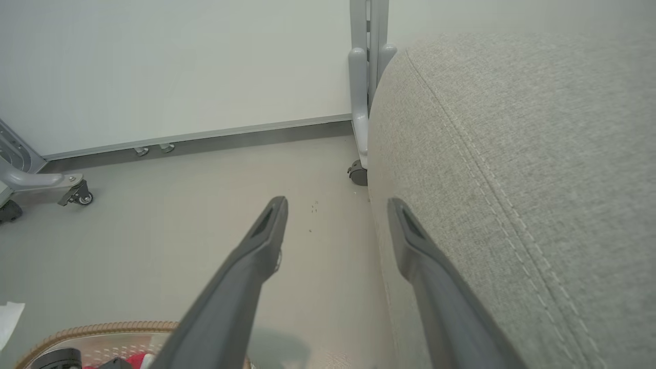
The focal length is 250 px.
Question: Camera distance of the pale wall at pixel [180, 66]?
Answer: I'd estimate 55.7 cm.

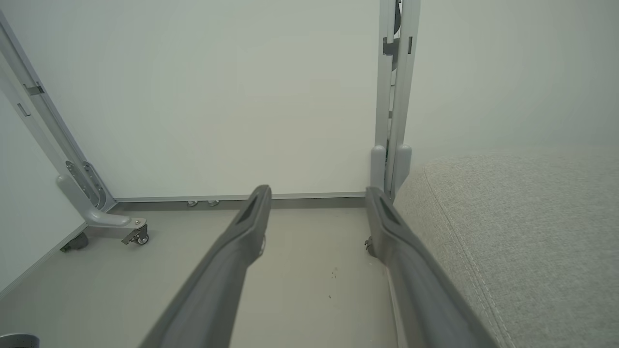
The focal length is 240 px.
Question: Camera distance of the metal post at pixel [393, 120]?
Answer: I'd estimate 61.9 cm.

